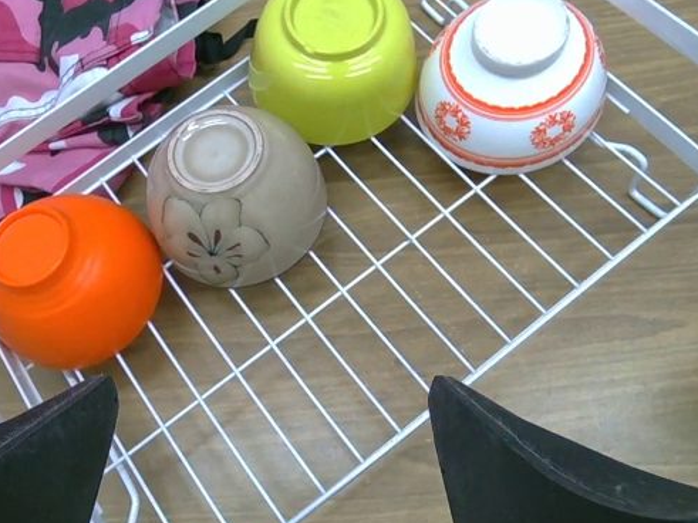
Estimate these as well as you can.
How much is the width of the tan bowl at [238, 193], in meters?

0.101 m

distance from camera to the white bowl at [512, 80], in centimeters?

30.0 cm

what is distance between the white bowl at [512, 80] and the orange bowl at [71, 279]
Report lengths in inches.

10.3 in

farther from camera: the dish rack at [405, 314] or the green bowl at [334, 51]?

the dish rack

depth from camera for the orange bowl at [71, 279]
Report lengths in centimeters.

29.9 cm

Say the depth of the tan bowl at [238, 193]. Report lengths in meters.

0.292 m

